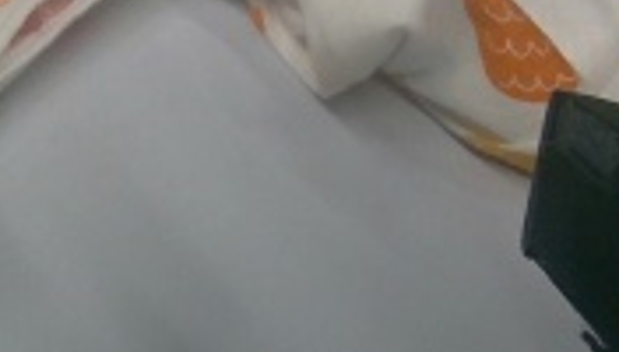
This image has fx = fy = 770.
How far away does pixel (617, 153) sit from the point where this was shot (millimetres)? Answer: 87 mm.
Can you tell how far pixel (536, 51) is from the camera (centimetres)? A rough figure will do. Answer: 19 cm.
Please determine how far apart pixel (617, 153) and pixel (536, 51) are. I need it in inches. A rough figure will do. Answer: 4 in.
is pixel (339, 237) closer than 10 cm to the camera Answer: No.
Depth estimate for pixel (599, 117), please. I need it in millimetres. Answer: 90 mm.
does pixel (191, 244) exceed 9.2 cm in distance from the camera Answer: Yes.
